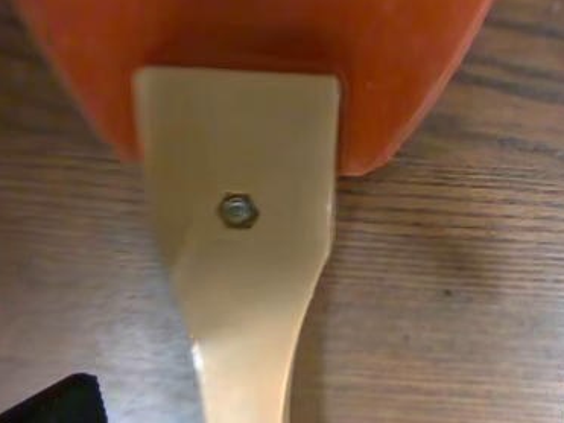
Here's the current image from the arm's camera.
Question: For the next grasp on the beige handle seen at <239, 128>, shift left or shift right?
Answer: Left

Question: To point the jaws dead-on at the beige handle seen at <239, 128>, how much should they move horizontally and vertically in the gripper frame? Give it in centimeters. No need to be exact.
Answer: 2 cm to the left and 5 cm up

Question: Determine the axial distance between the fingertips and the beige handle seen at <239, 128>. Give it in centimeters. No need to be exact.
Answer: 1 cm

